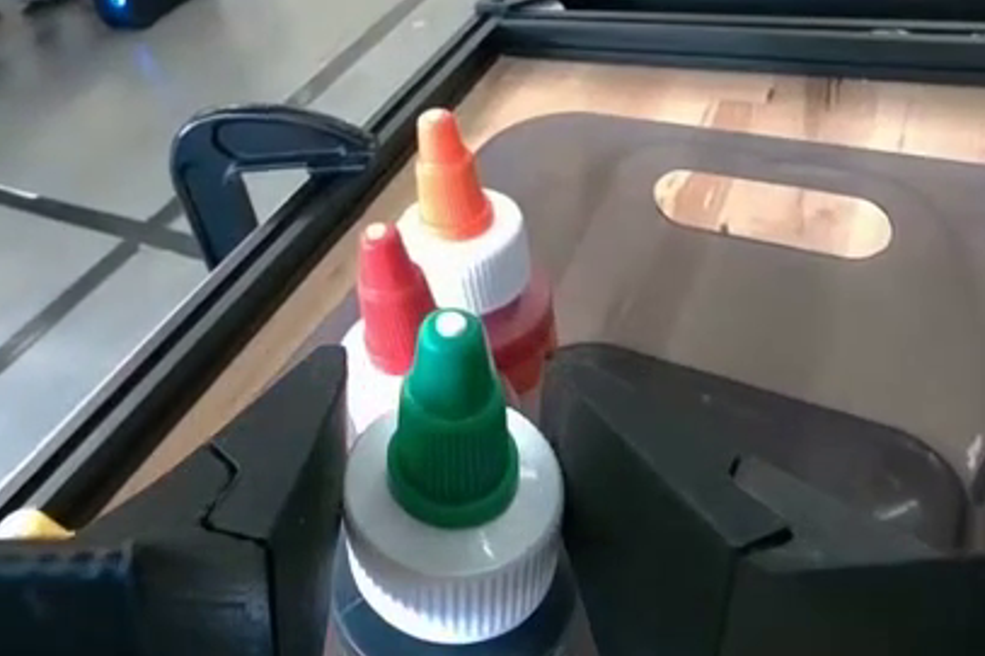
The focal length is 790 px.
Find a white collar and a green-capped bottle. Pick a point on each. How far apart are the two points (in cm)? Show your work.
White collar: at (444, 555), depth ≈ 8.4 cm
Green-capped bottle: at (448, 449), depth ≈ 8.4 cm
Offset in the image plane ≈ 1.2 cm
Depth offset = 8.4 − 8.4 = 0.0 cm
Straight-line distance = √(offset in the image plane² + depth offset²) = √(1.2² + 0.0²) = 1.2 cm
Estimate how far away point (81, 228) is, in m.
2.052
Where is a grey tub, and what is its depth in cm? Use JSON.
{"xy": [821, 371], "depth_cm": 23.7}
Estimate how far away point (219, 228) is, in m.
0.375
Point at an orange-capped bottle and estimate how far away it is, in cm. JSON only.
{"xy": [456, 231], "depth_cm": 15.5}
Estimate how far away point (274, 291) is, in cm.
31.3
